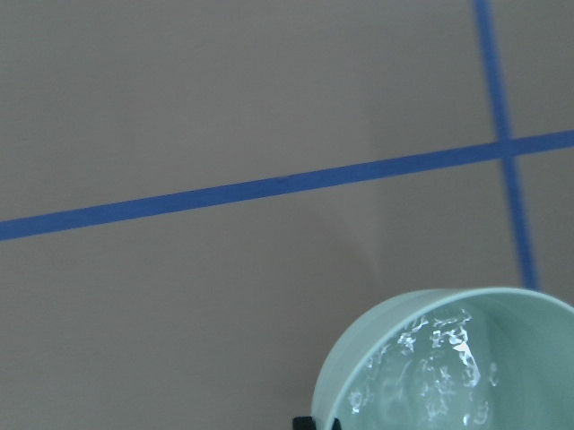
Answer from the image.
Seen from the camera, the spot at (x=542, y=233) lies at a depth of 25 cm.
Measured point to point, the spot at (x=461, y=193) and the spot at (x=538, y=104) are 7 cm apart.
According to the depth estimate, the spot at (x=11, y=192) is 22 cm from the camera.
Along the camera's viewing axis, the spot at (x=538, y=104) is 24 cm out.
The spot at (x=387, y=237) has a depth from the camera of 24 cm.
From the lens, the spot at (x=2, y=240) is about 22 cm away.
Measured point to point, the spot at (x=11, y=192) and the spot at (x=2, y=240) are 3 cm apart.
